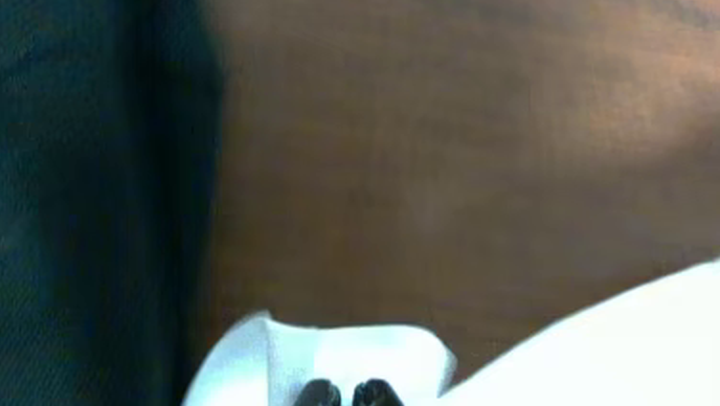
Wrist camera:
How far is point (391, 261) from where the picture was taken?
I'd say 5 inches.
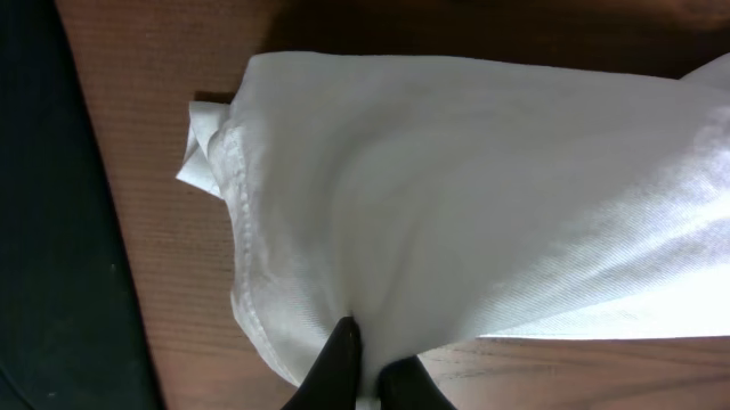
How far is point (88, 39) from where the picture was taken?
I'd say 5 inches.
